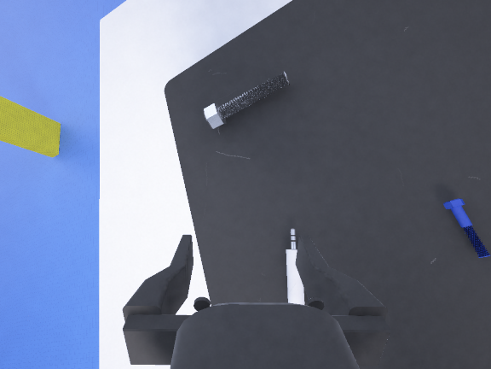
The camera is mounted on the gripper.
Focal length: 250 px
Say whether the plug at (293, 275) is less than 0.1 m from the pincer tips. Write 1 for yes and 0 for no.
1
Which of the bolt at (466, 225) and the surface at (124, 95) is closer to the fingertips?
The bolt at (466, 225).
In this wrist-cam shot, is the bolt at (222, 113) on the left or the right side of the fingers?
Left.
